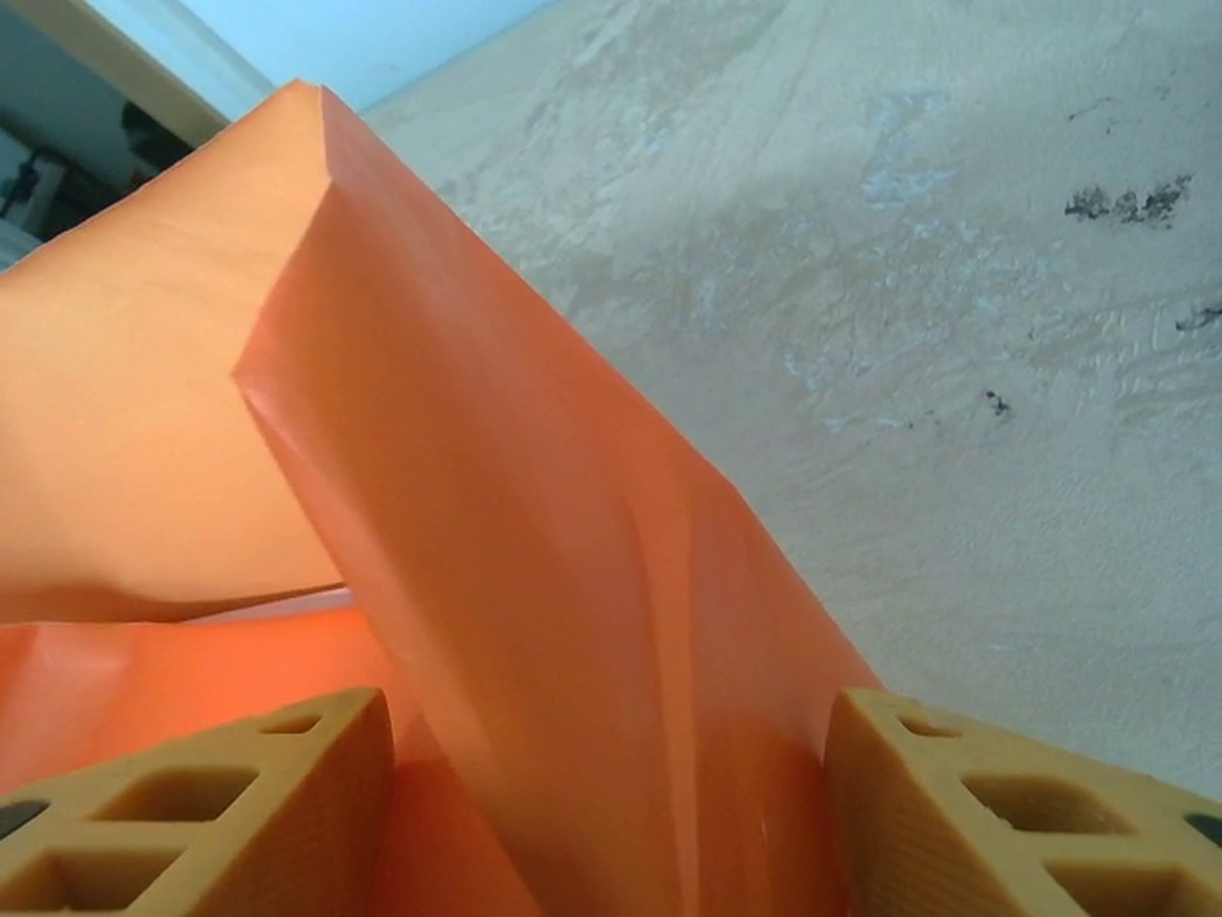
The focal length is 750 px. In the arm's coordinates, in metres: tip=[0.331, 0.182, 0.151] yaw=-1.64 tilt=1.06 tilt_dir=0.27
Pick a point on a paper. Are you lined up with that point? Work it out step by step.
Paper: at (499, 497)
Where the gripper would land if it went straight down: (612, 725)
Error right in the image ≈ 0.007 m (measured parallel to the ground, though from here the point appears left of the landing spot)
Error up in the image ≈ 0.016 m
Image right, in the arm's axes = (cos(yaw), sin(yaw)) = (cos(-1.64), sin(-1.64)) = (-0.069, -0.998)
Image up, in the arm's axes = (-sin(yaw), cos(yaw)) = (0.998, -0.069)
Move = error right × image right + error up × image up = 0.007 × (-0.069, -0.998) + 0.016 × (0.998, -0.069) = (0.015, -0.008) m
Goal = tip + move = (0.331, 0.182) + (0.015, -0.008) = (0.346, 0.174) m
Length of the move = √(0.015² + (-0.008)²) = 0.017 m
Lined up (within 0.02 m)? 0.017 < 0.02, so yes
